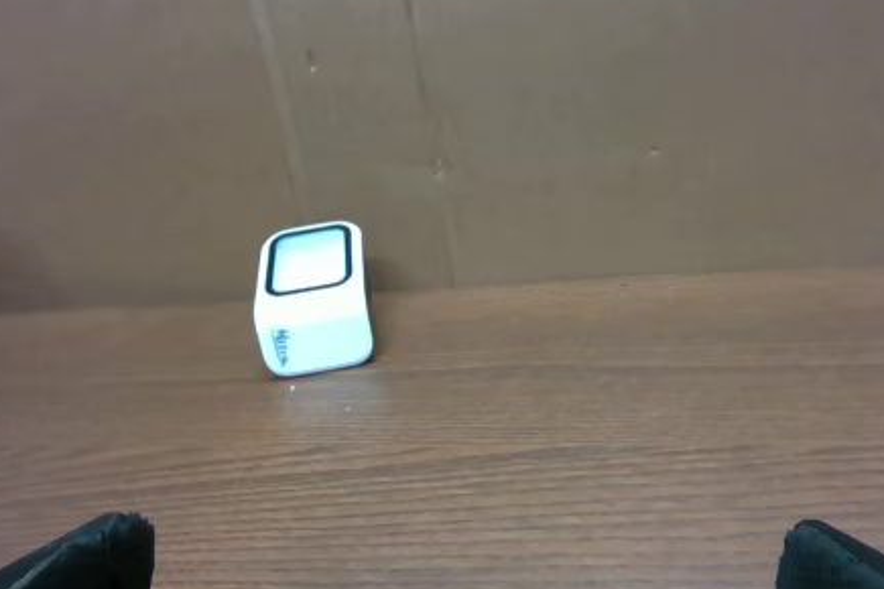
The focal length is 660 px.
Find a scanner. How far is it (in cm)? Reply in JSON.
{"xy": [316, 323], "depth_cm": 53.4}
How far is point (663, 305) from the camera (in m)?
0.58
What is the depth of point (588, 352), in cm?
52.5
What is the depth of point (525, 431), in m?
0.44
